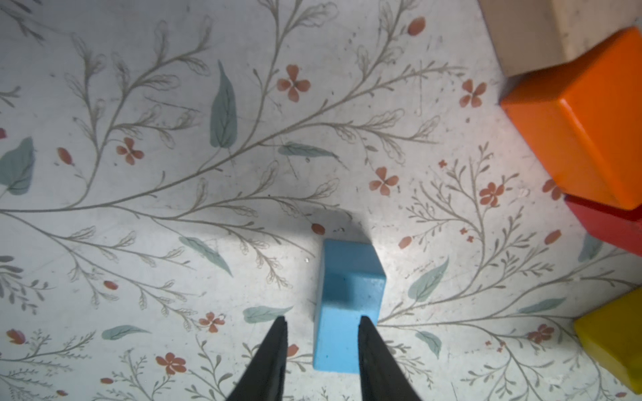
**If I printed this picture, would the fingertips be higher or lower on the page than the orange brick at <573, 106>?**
lower

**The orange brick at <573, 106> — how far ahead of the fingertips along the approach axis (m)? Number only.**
0.02

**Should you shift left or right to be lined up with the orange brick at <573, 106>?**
right

